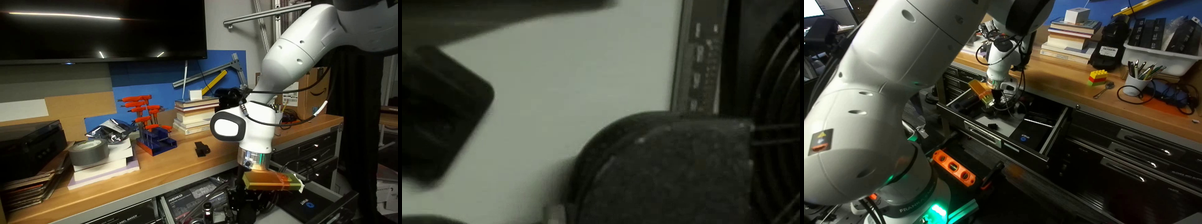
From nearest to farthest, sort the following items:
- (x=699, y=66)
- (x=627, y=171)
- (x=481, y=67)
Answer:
(x=627, y=171)
(x=481, y=67)
(x=699, y=66)

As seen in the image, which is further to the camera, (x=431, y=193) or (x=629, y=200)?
(x=431, y=193)

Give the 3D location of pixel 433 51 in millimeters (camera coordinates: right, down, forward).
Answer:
(-53, -19, 158)

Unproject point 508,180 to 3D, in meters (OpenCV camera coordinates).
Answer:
(-0.035, 0.025, 0.183)

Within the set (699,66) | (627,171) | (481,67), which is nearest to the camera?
(627,171)

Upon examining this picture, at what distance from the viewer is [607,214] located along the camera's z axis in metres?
0.13

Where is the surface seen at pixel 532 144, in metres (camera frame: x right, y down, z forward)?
(-0.026, 0.012, 0.184)

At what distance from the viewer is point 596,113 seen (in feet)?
0.62

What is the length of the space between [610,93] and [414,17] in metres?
0.07

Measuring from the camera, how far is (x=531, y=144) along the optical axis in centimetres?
18.4

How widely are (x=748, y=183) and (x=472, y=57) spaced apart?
98mm

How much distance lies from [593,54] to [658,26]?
0.086ft

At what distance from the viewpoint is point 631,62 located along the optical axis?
19.1 cm

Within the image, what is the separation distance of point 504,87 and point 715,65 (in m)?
0.08

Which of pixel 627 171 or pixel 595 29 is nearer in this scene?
pixel 627 171

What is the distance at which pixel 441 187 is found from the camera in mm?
175

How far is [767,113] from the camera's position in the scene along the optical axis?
0.20 metres

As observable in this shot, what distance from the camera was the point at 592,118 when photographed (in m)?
0.19

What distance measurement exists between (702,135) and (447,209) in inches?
3.88

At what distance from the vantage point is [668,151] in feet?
0.42

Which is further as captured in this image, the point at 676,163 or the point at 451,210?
the point at 451,210

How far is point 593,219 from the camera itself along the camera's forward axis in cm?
12.8

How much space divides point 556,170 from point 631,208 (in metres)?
0.06
